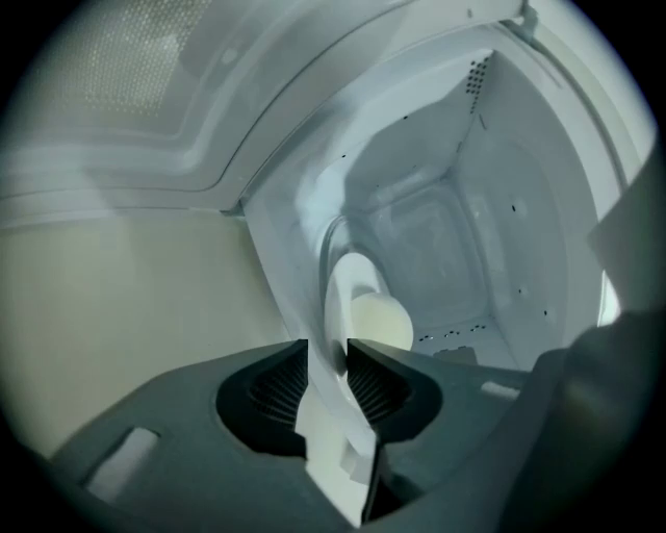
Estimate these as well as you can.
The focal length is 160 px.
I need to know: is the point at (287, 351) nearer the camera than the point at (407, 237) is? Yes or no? yes
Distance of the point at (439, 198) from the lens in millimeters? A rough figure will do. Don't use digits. two hundred forty-six millimetres
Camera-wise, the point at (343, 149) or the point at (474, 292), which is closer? the point at (343, 149)
